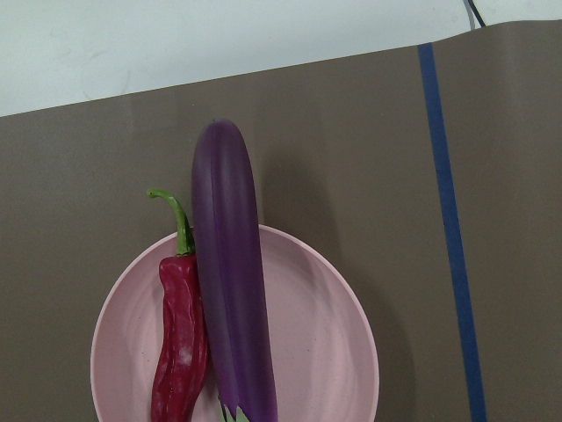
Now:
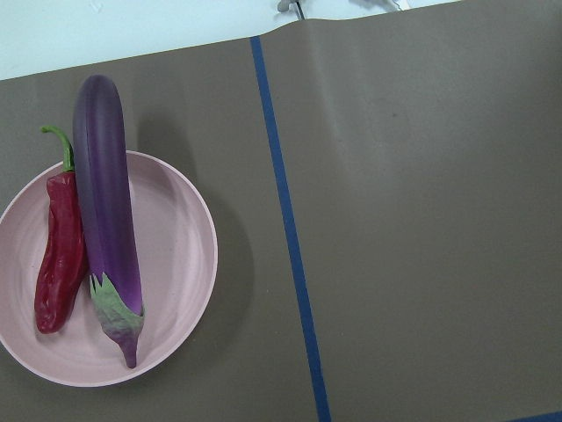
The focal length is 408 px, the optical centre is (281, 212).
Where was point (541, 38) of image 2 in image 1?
out of view
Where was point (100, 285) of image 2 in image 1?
[233, 419]
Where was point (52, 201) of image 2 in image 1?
[167, 292]
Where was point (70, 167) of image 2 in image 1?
[187, 248]
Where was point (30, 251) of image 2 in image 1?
[138, 333]
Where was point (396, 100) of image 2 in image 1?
out of view
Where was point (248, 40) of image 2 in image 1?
[416, 50]
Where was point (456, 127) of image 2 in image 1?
out of view
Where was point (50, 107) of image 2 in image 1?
[151, 141]
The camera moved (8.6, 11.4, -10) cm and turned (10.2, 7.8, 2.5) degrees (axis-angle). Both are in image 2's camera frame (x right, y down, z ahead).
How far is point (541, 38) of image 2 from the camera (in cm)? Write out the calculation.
In image 1: out of view, so can't triangulate
Depth ~ 41.5 cm
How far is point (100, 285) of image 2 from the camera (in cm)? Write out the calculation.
In image 1: (233, 419)
Lens distortion: small
Without the rotation = (233, 419) rotated by (-10.2, -7.8, -2.5) degrees = (178, 532)
Shift in y = 532 - 285 = 247 px
Pixels from centre = 532 - 212 = 320 px
Depth = (focal length * move down - pixels from centre * move ahead) / shift = (408 * 11.4 - 320 * (-10)) / 247 = (4651.2 - (-3200)) / 247 = 7851.2 / 247 = 31.8 cm
